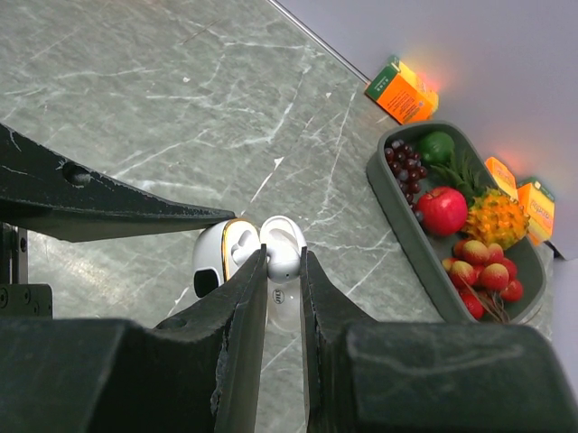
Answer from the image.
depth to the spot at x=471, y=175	62.6 centimetres
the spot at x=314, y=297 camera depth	9.3 centimetres
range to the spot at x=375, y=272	52.8 centimetres
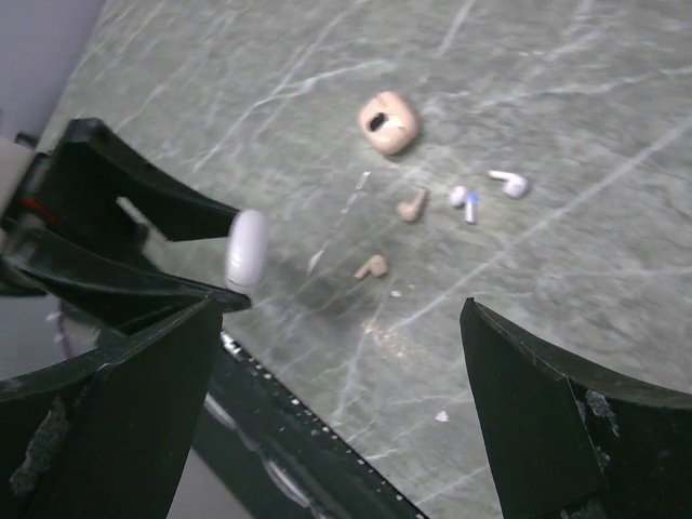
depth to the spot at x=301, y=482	38.1 centimetres
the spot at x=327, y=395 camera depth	38.5 centimetres
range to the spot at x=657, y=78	30.8 centimetres
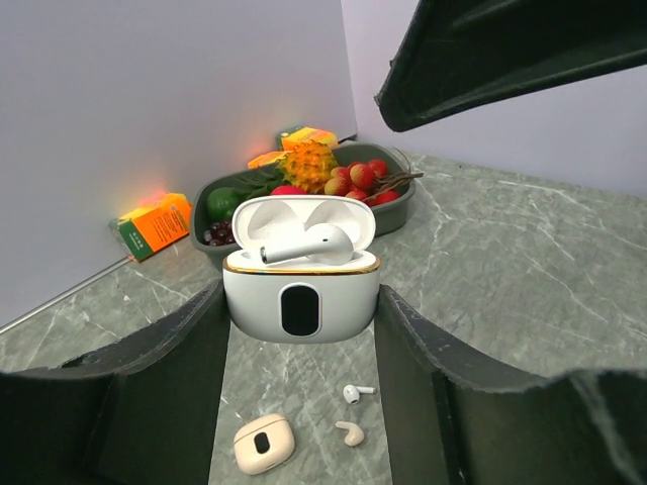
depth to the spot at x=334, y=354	44.3 centimetres
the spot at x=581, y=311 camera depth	42.9 centimetres
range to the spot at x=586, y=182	65.4 centimetres
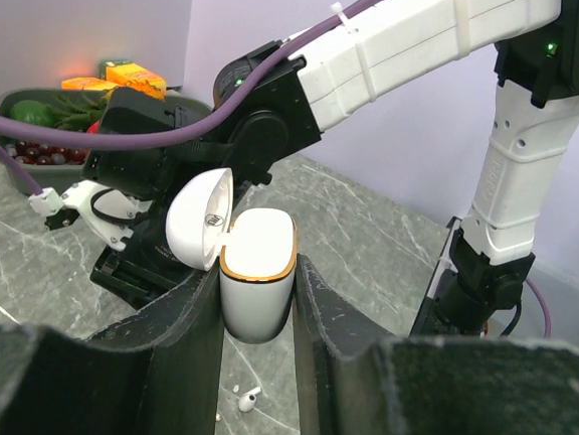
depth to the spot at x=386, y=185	82.9 centimetres
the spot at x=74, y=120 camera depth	61.0 centimetres
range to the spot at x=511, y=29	26.6 centimetres
